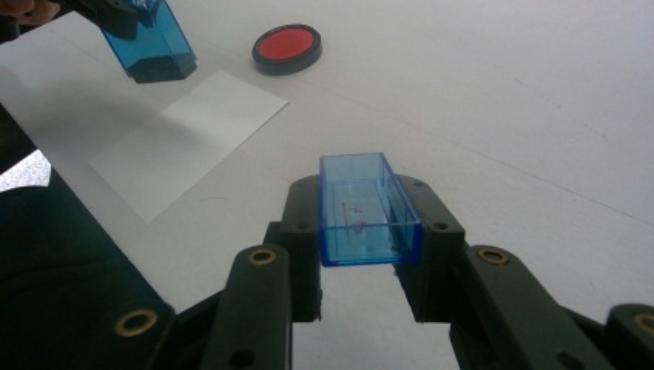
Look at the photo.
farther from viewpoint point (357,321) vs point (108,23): point (108,23)
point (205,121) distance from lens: 29 cm
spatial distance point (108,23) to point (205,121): 10 cm
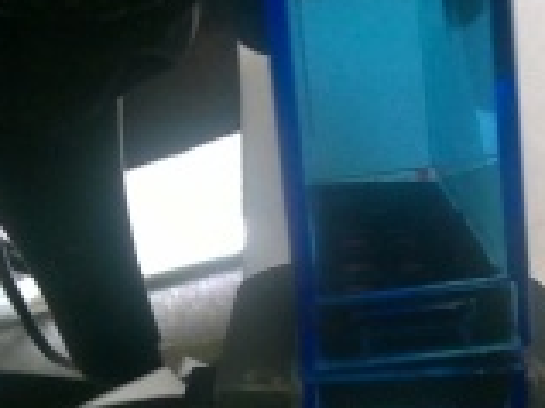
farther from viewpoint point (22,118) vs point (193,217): point (193,217)
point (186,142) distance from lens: 143 cm
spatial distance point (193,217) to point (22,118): 109 cm
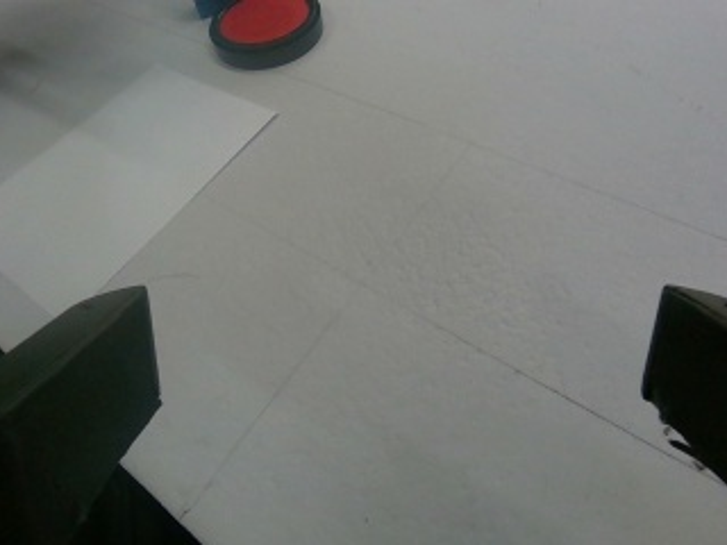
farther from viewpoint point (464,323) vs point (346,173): point (346,173)
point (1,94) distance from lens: 31 cm
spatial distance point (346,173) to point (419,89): 7 cm
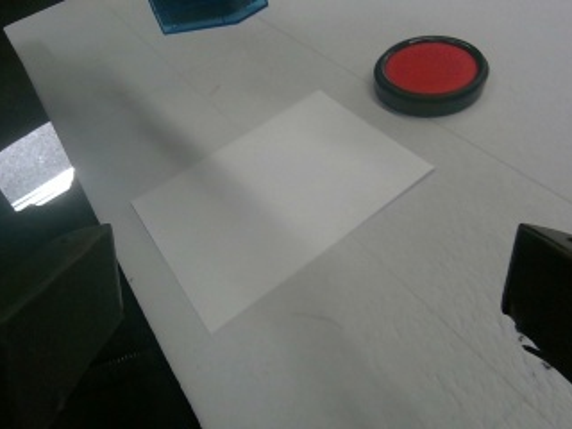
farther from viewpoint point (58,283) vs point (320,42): point (320,42)
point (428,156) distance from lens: 22 cm
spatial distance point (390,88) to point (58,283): 23 cm
